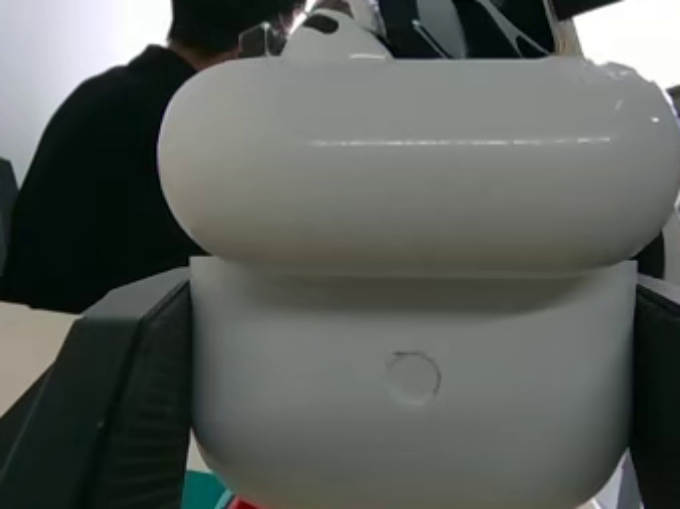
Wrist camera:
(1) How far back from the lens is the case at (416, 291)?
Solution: 8.6 cm
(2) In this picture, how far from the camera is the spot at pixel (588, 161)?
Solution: 7.5 cm
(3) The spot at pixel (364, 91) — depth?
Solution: 7.9 cm
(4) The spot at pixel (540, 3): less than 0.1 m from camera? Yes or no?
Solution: no
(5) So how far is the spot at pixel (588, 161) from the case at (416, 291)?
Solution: 2.3 cm
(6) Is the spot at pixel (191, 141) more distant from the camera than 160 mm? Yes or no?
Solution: no
